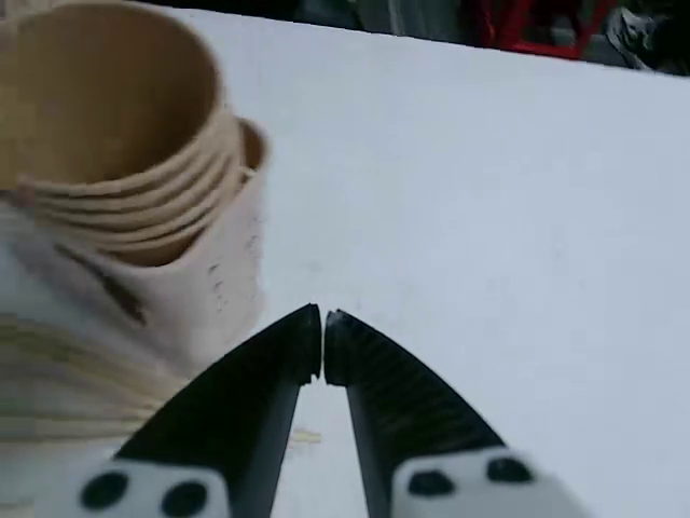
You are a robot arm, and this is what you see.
Input: How much distance separates the camera from pixel column 19, row 376?
A. 579 millimeters
B. 282 millimeters
C. 1190 millimeters
Output: B.
Input: Give the depth of pixel column 538, row 308 relative to the camera.
A. 221 millimeters
B. 350 millimeters
Output: B.
Input: Which is at less depth: pixel column 214, row 398 or pixel column 294, row 137?
A. pixel column 214, row 398
B. pixel column 294, row 137
Output: A.
Input: What's the camera's distance to pixel column 386, row 135?
A. 401 millimeters
B. 277 millimeters
Output: A.
Input: Could you tell me how far apart pixel column 41, row 331 and pixel column 214, row 398 really are?
A. 372 millimeters
B. 112 millimeters
C. 167 millimeters
D. 249 millimeters
Output: D.
Input: Give me the range from the camera to pixel column 41, row 331.
A. 154 millimeters
B. 295 millimeters
Output: B.
Input: Find the distance between pixel column 19, row 376 and pixel column 294, row 137.
A. 243 millimeters
B. 496 millimeters
Output: A.
